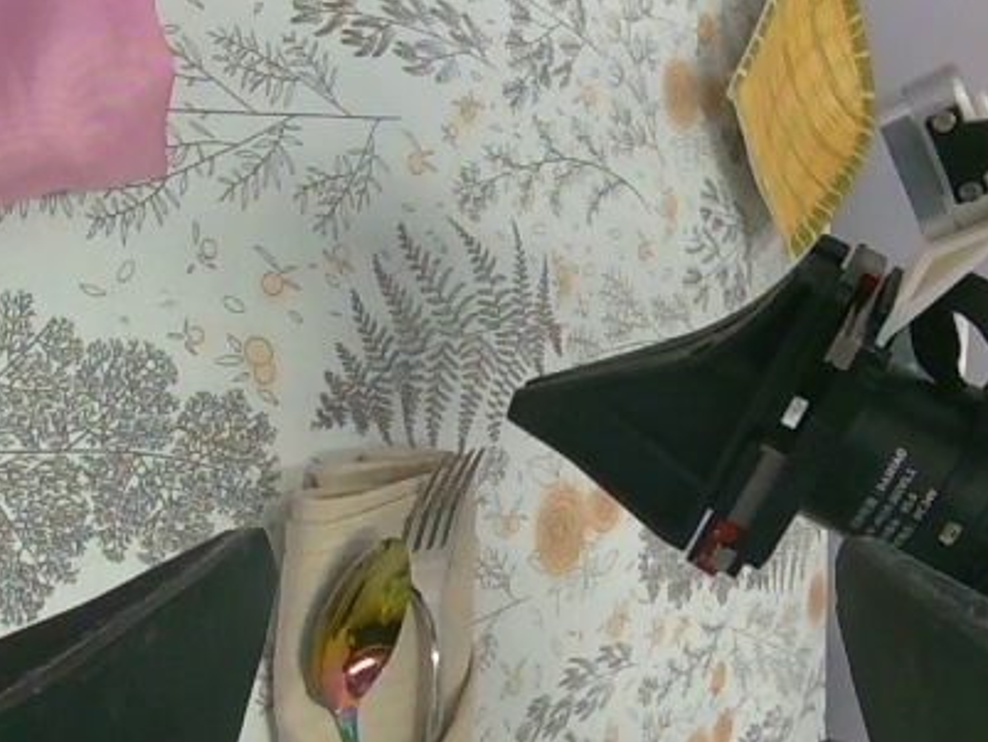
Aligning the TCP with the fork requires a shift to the left.
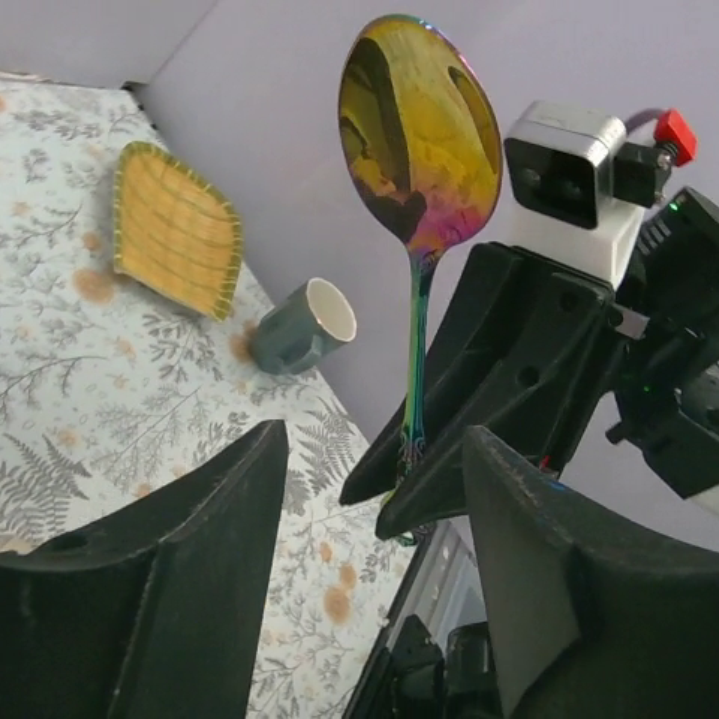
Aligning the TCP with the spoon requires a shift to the right.
